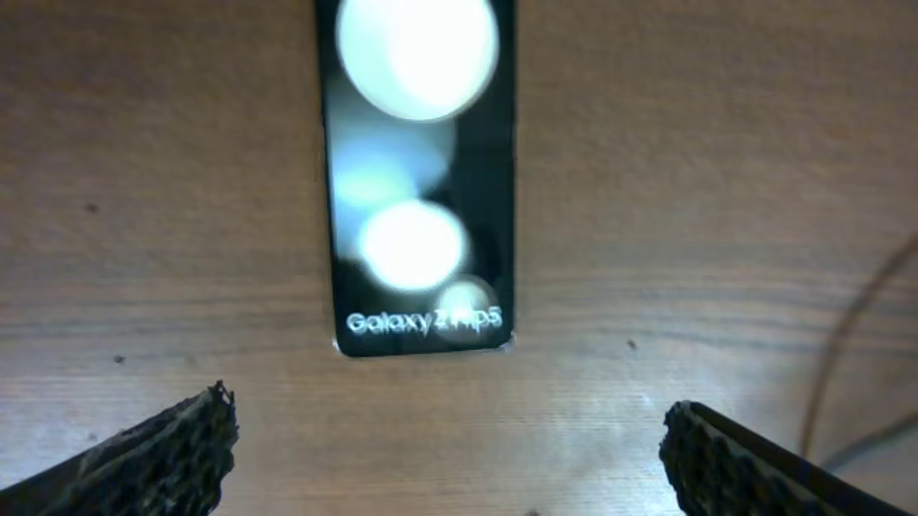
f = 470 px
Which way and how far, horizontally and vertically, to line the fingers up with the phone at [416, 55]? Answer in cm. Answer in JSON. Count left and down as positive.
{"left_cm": 1.5, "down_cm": -6.5}
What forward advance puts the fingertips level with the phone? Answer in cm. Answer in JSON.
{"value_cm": 11.2}
